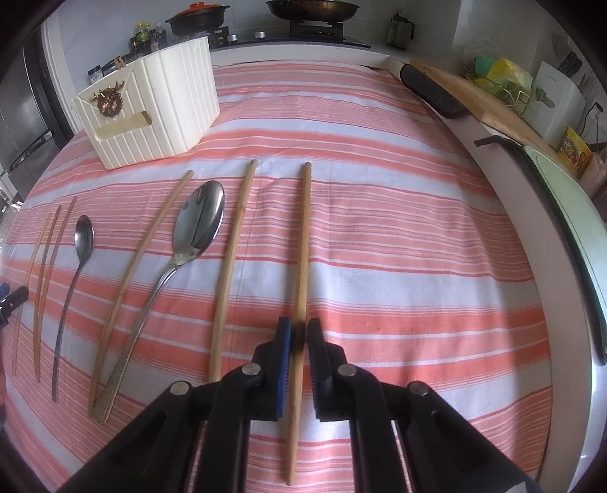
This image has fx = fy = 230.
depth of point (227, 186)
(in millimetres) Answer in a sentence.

The distance between the lens and point (227, 186) is 191mm.

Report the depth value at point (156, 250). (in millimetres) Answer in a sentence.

The camera is separated from point (156, 250) by 158mm.

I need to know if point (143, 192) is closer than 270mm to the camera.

Yep

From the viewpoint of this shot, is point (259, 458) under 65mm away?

Nope

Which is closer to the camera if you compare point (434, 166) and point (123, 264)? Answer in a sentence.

Comparing point (434, 166) and point (123, 264), the smaller distance from the camera belongs to point (123, 264).

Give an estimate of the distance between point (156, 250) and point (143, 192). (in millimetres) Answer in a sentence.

Point (156, 250) and point (143, 192) are 85mm apart.

